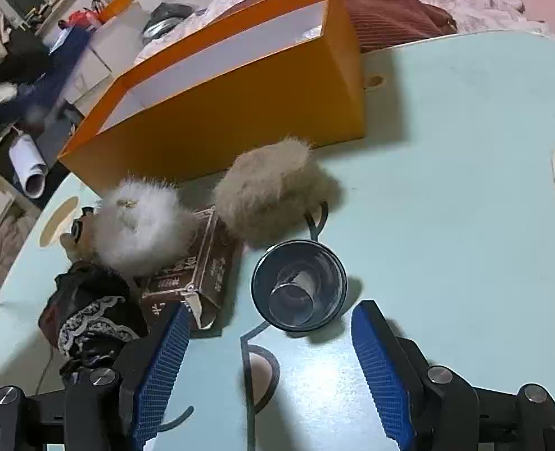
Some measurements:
Figure out whether the dark cup @ x=298, y=287 or point x=91, y=98 is nearer the camera. The dark cup @ x=298, y=287, by the look of it.
Figure out whether point x=424, y=382 or point x=286, y=185 is nearer the camera. Point x=424, y=382, by the look of it.
Figure out whether point x=129, y=125 or point x=455, y=102 is nearer the camera. Point x=455, y=102, by the look of it.
Figure out whether point x=117, y=35 or point x=252, y=108 is nearer the camera. Point x=252, y=108, by the look of it.
How long would a straight line from the dark cup @ x=298, y=287 to point x=91, y=98 be? Looks like 1.583 m.
